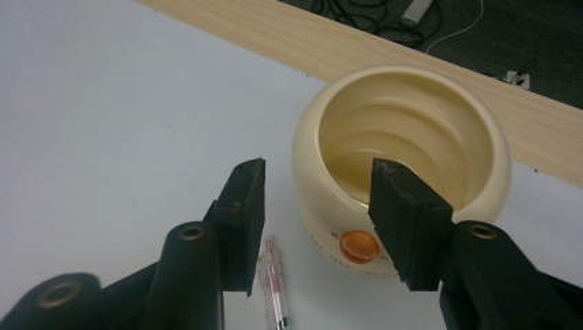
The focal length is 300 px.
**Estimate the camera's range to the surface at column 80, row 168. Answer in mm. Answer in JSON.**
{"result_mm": 251}

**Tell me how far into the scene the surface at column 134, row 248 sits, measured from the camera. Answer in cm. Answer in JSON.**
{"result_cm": 21.8}

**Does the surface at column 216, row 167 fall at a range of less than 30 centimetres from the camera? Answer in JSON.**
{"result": true}

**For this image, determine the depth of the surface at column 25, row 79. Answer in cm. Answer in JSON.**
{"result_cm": 30.0}

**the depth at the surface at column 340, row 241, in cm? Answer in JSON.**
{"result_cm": 13.0}

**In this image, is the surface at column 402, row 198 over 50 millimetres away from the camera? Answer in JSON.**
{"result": true}

